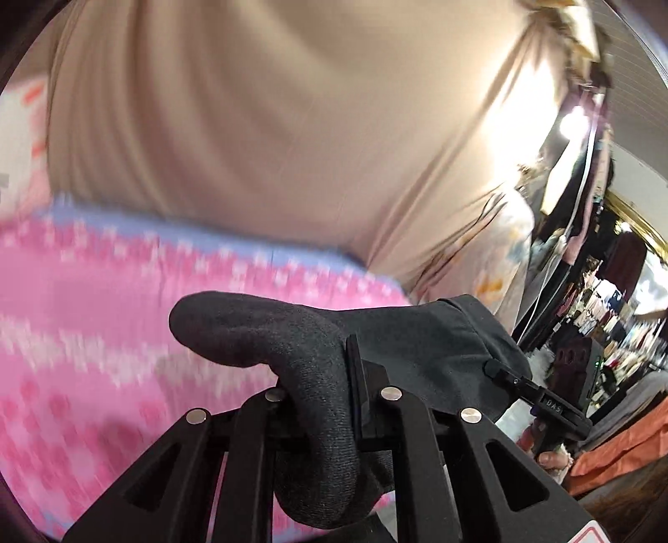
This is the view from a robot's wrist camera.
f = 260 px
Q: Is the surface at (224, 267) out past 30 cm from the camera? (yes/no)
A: Yes.
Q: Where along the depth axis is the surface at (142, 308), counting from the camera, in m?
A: Roughly 0.33 m.
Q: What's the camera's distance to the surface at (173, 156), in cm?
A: Roughly 43 cm from the viewpoint.
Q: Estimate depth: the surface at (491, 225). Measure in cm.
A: That's 76 cm.
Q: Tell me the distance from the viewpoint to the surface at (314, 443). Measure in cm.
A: It's 7 cm away.
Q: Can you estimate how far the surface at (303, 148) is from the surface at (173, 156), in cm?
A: The distance is about 30 cm.
